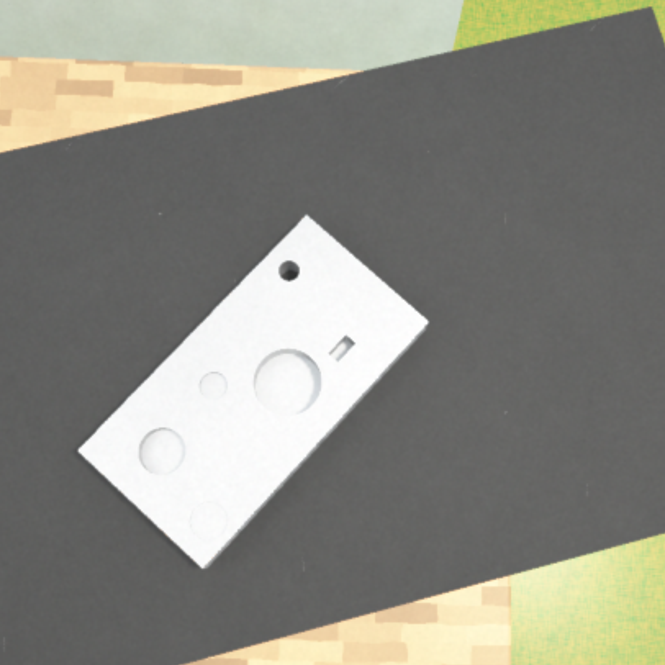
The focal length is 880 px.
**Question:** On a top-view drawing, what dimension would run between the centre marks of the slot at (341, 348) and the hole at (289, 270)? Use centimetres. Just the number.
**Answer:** 6

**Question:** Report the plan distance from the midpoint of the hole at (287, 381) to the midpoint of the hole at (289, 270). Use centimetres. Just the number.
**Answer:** 7

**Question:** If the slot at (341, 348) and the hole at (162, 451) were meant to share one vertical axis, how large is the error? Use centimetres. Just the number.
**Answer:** 13

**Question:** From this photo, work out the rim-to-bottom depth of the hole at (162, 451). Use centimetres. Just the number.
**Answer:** 1

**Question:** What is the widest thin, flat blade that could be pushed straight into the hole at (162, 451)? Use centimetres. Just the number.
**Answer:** 3

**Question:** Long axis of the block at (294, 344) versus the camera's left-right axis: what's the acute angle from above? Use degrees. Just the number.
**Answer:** 48

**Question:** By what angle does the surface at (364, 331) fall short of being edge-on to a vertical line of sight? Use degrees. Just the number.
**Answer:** 90

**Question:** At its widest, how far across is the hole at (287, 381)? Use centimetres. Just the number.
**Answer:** 4

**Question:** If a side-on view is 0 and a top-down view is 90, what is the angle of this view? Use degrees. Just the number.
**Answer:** 77

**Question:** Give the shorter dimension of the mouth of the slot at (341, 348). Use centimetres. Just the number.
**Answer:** 1

